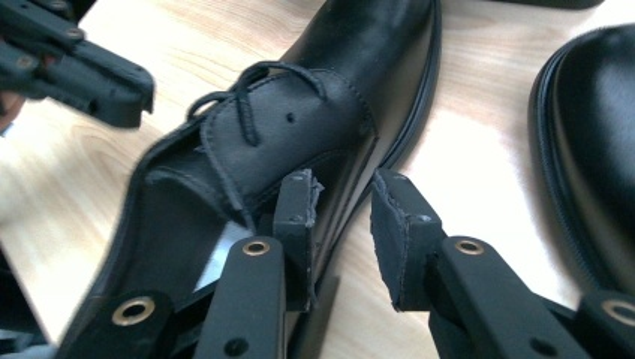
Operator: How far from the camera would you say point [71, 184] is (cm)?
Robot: about 30.6 centimeters
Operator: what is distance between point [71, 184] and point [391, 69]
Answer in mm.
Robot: about 312 millimeters
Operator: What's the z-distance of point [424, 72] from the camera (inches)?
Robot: about 7.6 inches
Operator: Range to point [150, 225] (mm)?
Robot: about 113 millimeters
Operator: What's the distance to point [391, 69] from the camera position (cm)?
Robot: about 16.2 centimeters
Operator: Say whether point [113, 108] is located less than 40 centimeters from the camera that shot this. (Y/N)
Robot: Y
